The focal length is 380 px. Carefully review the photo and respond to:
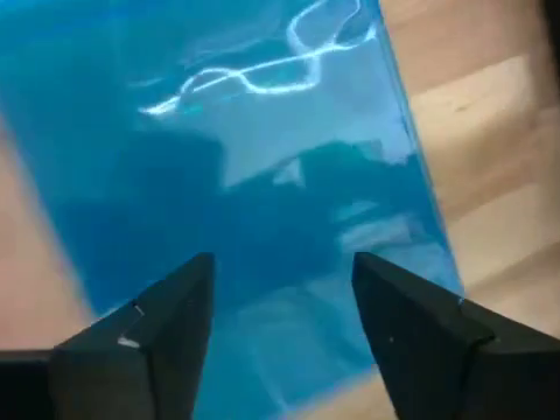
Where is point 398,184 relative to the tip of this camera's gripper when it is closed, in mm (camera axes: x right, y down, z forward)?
(48, -30, 60)

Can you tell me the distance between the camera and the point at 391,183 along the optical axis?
0.169 m

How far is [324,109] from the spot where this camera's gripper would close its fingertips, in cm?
7.9

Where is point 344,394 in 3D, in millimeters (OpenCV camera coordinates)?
(30, 85, 175)

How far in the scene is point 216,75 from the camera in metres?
0.147

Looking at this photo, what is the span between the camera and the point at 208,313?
93mm

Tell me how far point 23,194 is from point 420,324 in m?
0.139

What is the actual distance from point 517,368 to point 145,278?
5.01 inches

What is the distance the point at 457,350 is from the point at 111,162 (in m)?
0.127

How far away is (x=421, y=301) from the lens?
7.5cm

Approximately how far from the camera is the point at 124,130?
0.459 ft

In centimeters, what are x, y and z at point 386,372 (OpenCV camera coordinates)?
(2.5, 3.8, 8.9)

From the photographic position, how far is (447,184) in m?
0.176

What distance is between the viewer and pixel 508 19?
0.174 meters

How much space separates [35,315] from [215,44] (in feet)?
0.413

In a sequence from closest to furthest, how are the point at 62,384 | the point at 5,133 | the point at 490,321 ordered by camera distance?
1. the point at 62,384
2. the point at 490,321
3. the point at 5,133

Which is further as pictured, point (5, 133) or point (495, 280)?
point (495, 280)

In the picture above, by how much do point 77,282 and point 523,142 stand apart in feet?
0.671

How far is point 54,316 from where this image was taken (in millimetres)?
141

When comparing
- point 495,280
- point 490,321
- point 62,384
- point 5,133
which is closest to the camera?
point 62,384

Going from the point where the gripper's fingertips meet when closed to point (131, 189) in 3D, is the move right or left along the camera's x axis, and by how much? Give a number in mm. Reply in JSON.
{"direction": "left", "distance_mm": 61}

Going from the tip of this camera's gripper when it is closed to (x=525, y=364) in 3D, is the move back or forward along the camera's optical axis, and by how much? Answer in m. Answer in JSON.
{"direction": "back", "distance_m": 0.059}

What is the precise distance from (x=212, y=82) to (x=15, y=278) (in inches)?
4.18

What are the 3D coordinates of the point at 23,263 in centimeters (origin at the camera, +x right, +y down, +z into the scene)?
(-9.7, 2.0, 13.7)

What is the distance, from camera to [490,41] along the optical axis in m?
0.173

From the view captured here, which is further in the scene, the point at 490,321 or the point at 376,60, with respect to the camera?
the point at 376,60
